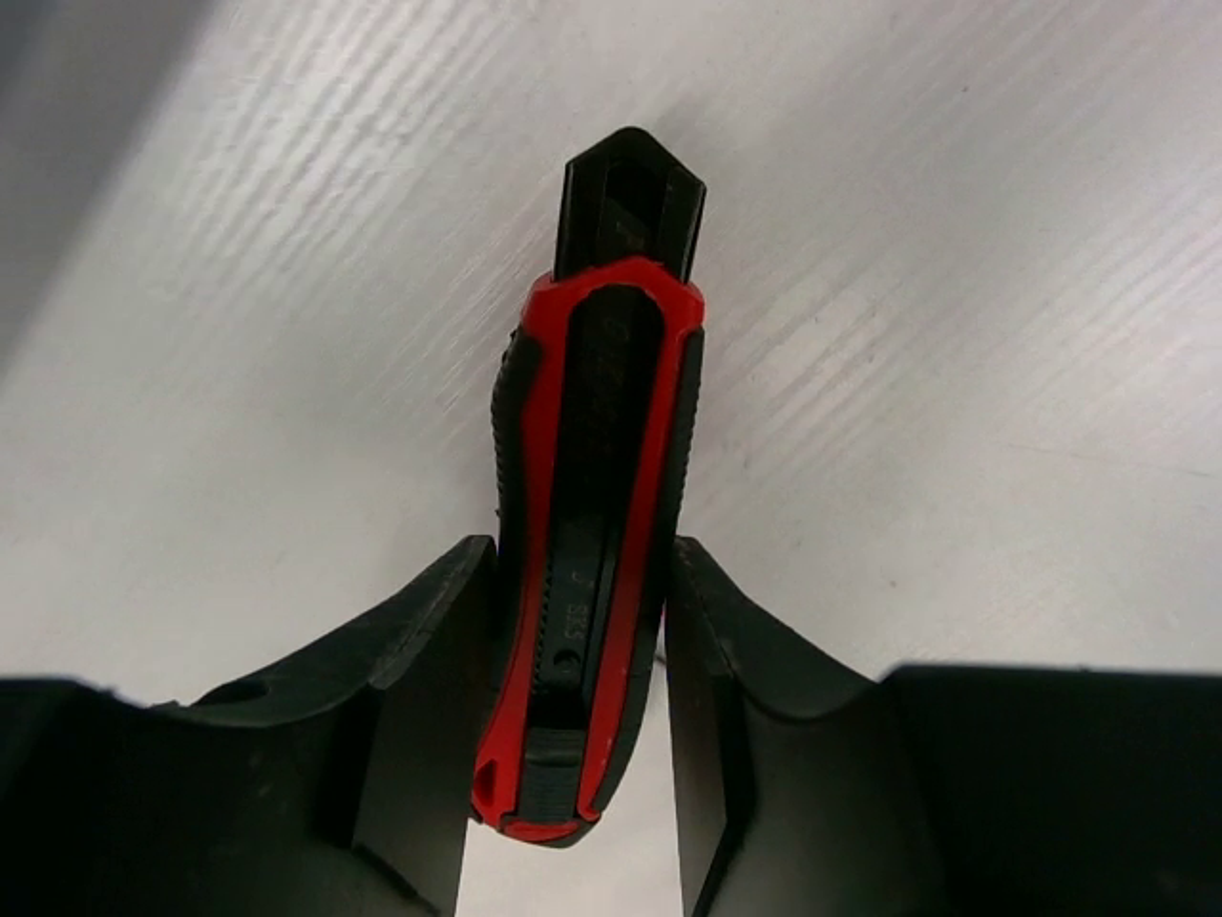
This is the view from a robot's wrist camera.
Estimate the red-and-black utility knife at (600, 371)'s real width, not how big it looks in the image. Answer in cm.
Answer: 3.0
